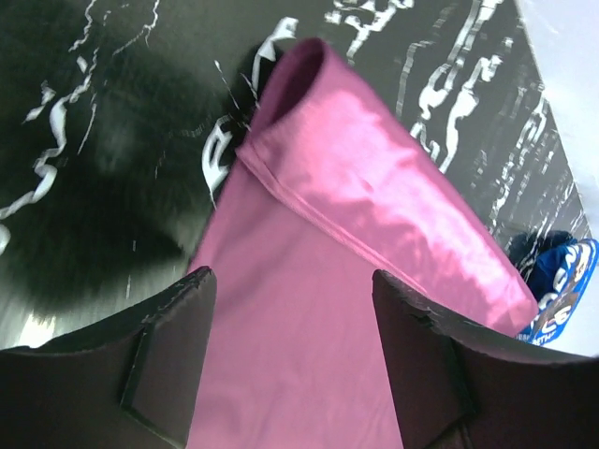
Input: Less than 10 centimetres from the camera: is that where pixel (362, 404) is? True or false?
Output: False
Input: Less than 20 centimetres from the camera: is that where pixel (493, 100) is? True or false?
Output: False
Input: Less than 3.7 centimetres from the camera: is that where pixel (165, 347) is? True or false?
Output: False
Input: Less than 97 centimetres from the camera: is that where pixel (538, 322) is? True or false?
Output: True
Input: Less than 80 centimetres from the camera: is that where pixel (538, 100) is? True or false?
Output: True
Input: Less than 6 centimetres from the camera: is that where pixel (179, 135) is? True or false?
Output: False
